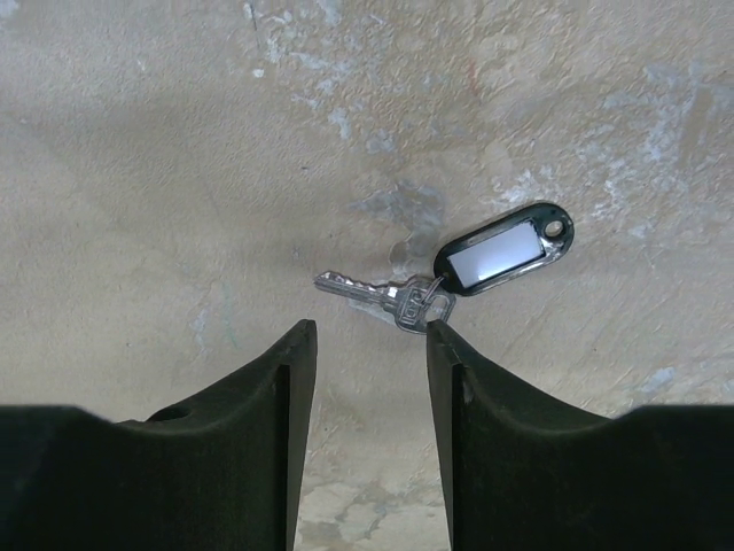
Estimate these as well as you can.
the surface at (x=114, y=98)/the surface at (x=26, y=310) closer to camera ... surface at (x=114, y=98)
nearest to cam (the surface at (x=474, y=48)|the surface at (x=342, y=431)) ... surface at (x=474, y=48)
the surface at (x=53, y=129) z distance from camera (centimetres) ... 14.9
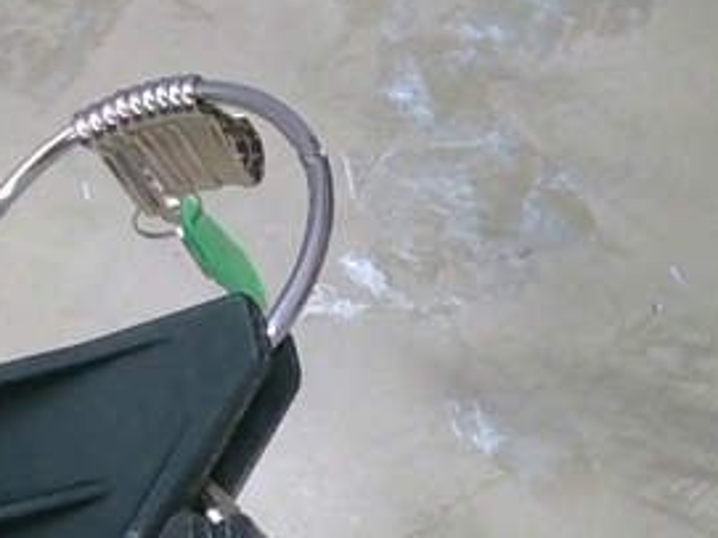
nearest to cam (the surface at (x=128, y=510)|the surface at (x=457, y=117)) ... surface at (x=128, y=510)
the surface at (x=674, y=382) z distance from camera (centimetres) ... 36.1
